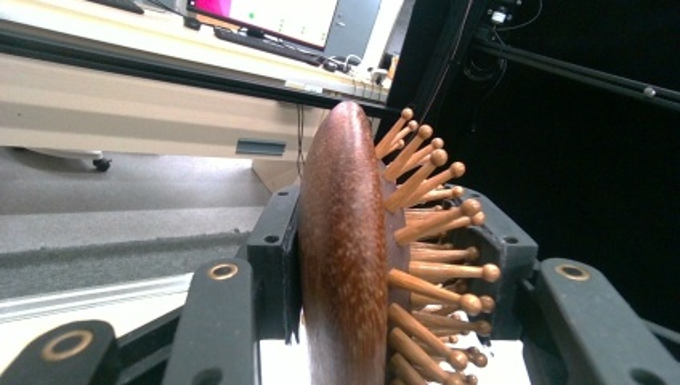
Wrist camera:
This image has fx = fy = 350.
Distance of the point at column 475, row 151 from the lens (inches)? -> Roughly 53.8 in.
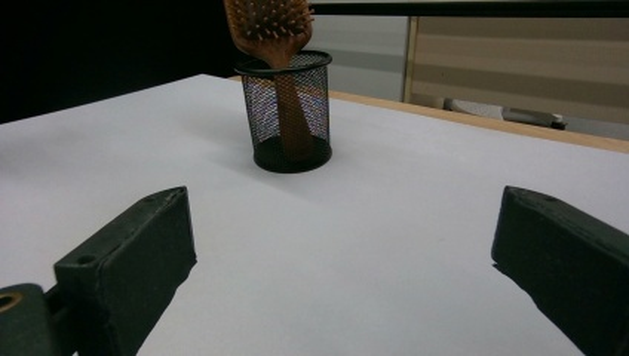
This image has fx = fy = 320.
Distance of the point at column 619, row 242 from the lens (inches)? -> Roughly 2.4 in.
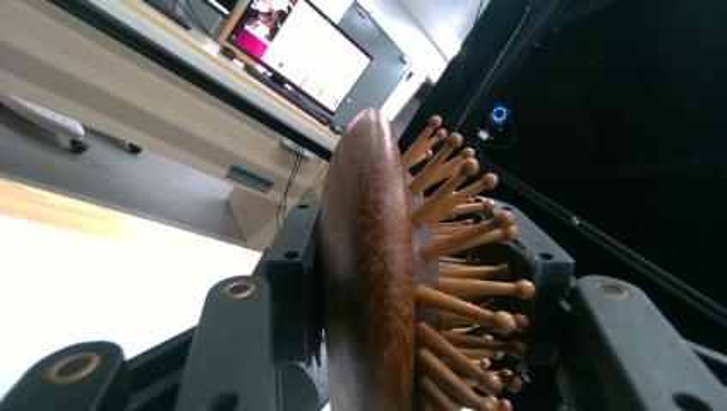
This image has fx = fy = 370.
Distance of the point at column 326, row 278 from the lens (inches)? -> Roughly 3.1 in.
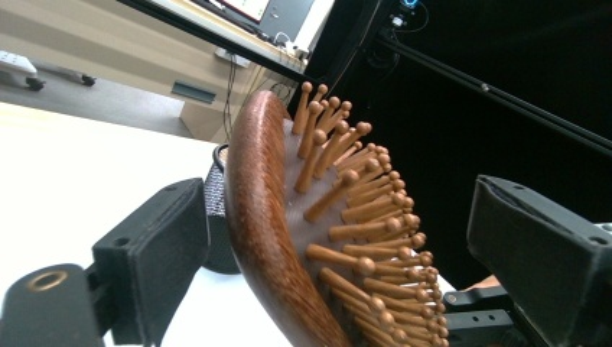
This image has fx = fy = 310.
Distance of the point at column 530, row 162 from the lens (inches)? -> Roughly 42.0 in.
